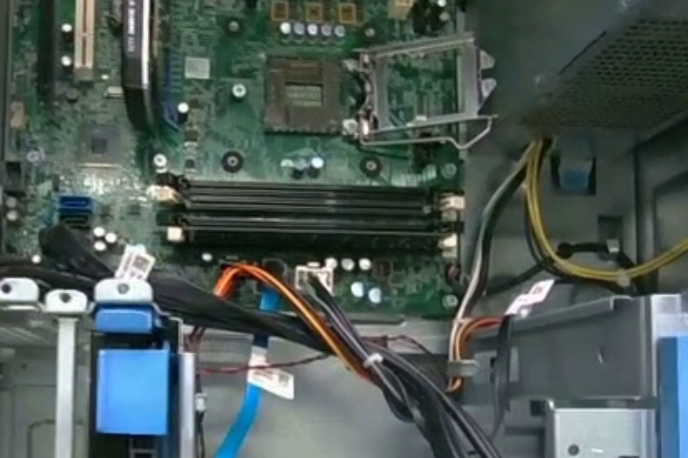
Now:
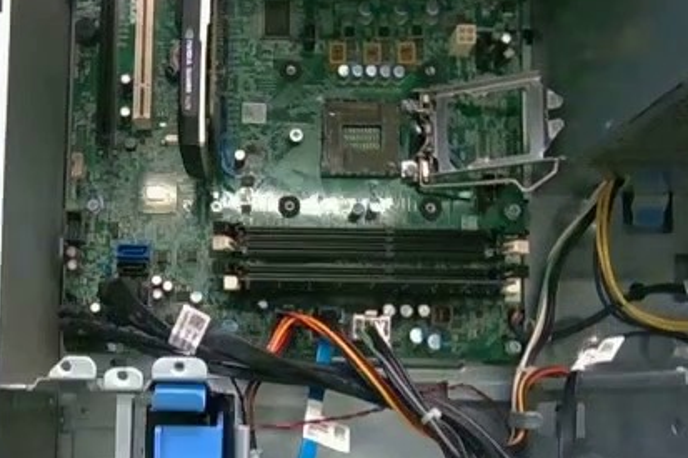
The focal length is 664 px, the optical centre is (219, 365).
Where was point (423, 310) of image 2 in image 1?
[364, 264]
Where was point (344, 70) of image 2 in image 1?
[286, 28]
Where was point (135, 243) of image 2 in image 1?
[77, 195]
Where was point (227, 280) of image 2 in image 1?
[171, 232]
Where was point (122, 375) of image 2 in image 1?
[65, 298]
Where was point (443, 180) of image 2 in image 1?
[383, 138]
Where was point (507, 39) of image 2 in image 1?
[442, 3]
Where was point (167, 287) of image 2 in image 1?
[110, 239]
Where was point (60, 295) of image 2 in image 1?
[0, 247]
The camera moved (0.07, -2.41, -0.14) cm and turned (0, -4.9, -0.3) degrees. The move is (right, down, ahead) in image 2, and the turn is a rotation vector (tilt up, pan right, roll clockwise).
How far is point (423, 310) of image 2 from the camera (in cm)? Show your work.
In image 1: (364, 264)
Lens distortion: small
With the camera's turn undone = (364, 264) rotated by (0, 4.9, 0.3) degrees = (425, 263)
Parallax in y = 263 - 310 = -47 px
Pixels from centre = 263 - 365 = -102 px
Depth = (focal length × move down - pixels from centre × move ahead) / parallax = (664 × (-2.41) - (-102) × (-0.14)) / (-47) = (-1600.24 - 14.28) / (-47) = -1614.52 / (-47) = 34.4 cm
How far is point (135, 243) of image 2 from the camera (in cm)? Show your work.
In image 1: (77, 195)
Lens distortion: small
With the camera's turn undone = (77, 195) rotated by (0, 4.9, 0.3) degrees = (136, 197)
Parallax in y = 197 - 243 = -46 px
Pixels from centre = 197 - 365 = -168 px
Depth = (focal length × move down - pixels from centre × move ahead) / parallax = (664 × (-2.41) - (-168) × (-0.14)) / (-46) = (-1600.24 - 23.52) / (-46) = -1623.76 / (-46) = 35.3 cm
